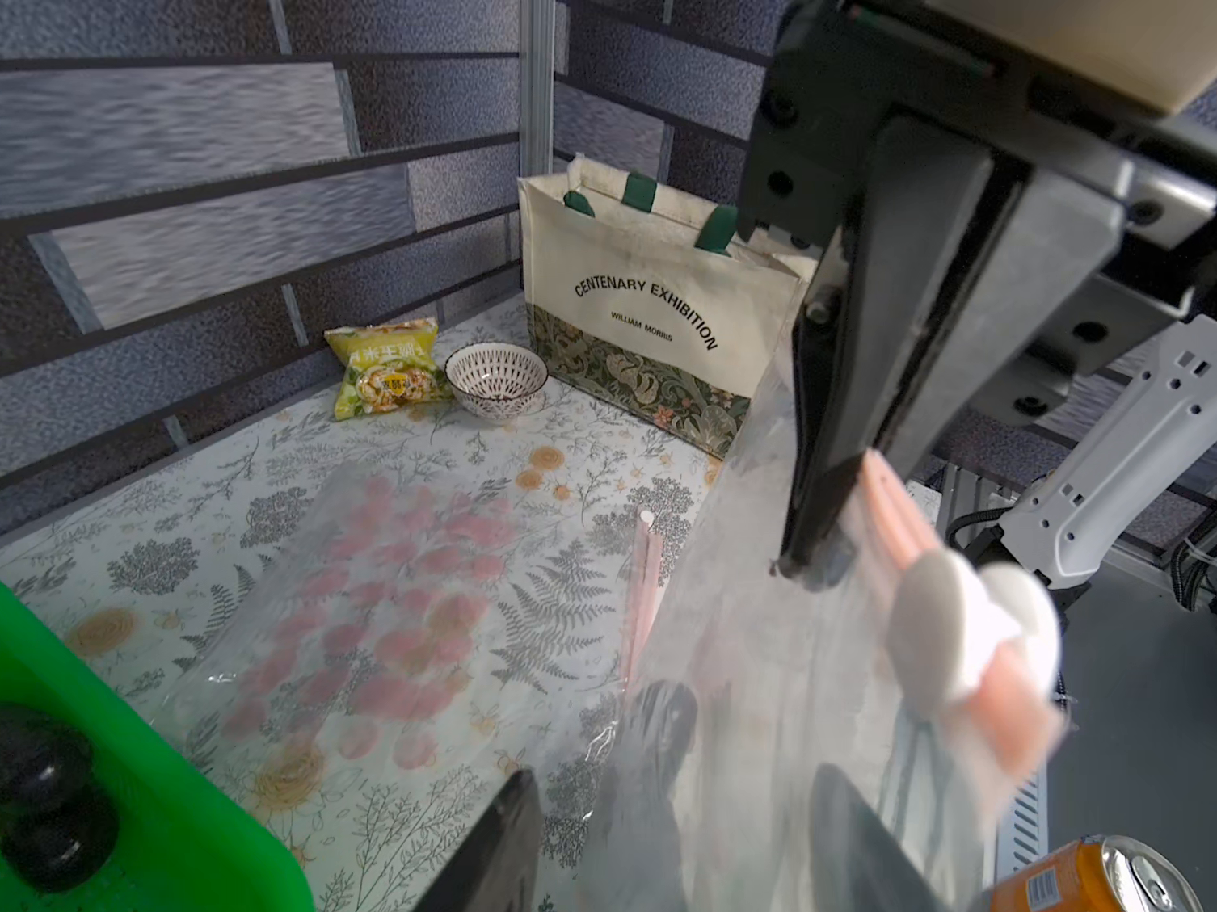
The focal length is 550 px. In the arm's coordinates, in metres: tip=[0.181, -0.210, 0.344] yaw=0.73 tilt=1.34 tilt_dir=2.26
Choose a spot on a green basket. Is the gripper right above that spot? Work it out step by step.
Green basket: at (200, 893)
Spot straight below the gripper: below the image
Gap right in the image ≈ -0.223 m
Gap up in the image ≈ 0.053 m
Image right, in the arm's axes = (cos(yaw), sin(yaw)) = (cos(0.73), sin(0.73)) = (0.745, 0.667)
Image up, in the arm's axes = (-sin(yaw), cos(yaw)) = (-0.667, 0.745)
Move = gap right × image right + gap up × image up = -0.223 × (0.745, 0.667) + 0.053 × (-0.667, 0.745) = (-0.201, -0.109) m
New position = tip + move = (0.181, -0.210) + (-0.201, -0.109) = (-0.020, -0.319) m
Length of the move = √((-0.201)² + (-0.109)²) = 0.229 m
Lined up (within 0.02 m)? 0.229 ≥ 0.02, so no
